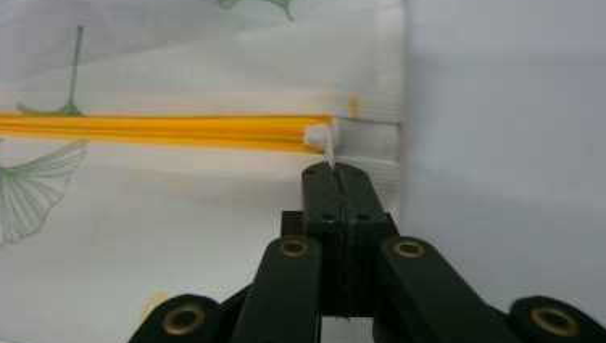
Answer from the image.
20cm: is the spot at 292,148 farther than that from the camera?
no
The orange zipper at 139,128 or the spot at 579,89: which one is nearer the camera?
the spot at 579,89
